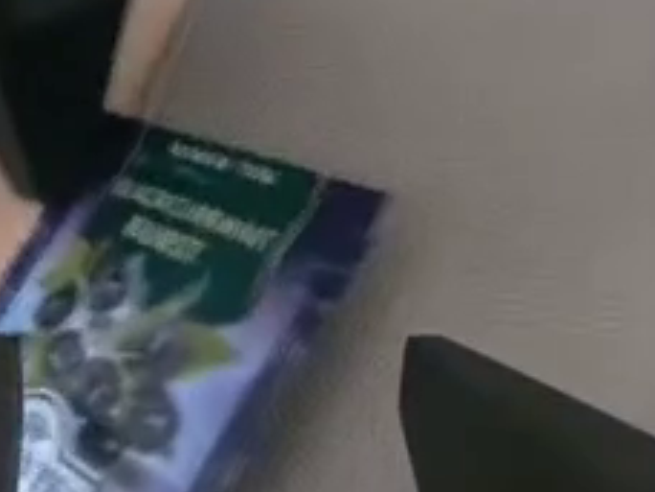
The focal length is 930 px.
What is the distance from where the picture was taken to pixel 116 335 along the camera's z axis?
0.137 m

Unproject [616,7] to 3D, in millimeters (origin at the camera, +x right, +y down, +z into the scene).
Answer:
(43, -37, 154)

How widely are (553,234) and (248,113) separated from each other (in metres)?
0.052

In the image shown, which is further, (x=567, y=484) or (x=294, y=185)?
(x=294, y=185)

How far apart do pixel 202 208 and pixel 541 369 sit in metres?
0.053

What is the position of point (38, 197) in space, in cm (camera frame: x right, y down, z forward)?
(-4.9, -0.8, 15.2)

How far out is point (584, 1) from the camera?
0.155 metres

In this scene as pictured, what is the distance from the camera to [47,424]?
134 millimetres

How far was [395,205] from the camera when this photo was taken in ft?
0.485

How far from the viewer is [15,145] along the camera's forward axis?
0.144m

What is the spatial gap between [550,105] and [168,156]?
2.33 inches

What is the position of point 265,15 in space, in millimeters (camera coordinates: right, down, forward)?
(-12, -41, 167)

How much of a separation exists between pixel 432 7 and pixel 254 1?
32 mm

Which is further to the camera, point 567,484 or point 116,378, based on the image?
point 116,378

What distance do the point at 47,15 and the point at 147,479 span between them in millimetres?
69

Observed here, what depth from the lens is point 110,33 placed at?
0.471 feet

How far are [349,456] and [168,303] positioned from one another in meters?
0.034

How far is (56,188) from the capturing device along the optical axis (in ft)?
0.499

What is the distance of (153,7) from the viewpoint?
0.573ft

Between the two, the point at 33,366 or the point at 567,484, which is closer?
the point at 567,484

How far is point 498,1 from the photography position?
0.158m
